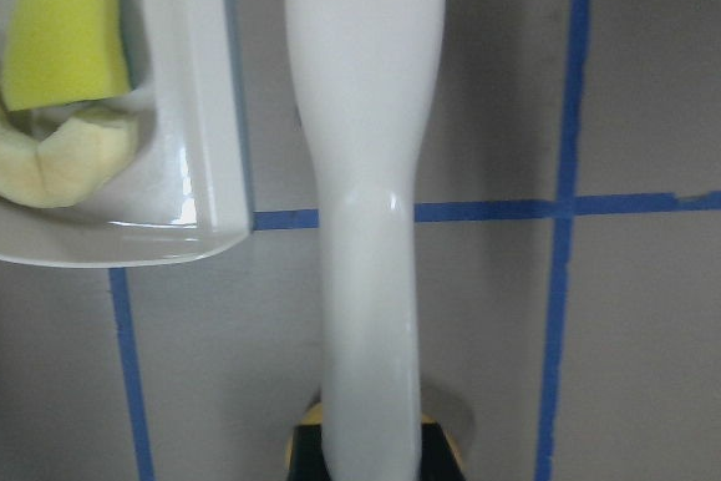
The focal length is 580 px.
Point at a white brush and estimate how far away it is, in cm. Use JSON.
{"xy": [367, 200], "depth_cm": 13.8}
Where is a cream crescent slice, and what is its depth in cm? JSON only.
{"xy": [30, 151], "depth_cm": 27.1}
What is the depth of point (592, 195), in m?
0.295
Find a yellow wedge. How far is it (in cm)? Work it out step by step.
Location: (64, 40)
Edge pixels: (7, 41), (120, 29)
Apparent span = √((120 - 7)² + (41 - 29)²) = 114 px
True span ≈ 5.1 cm
Depth = focal length × true span / apparent span = 580 × 5.1 / 114 = 25.9 cm
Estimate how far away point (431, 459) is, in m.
0.137
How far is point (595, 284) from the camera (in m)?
0.308
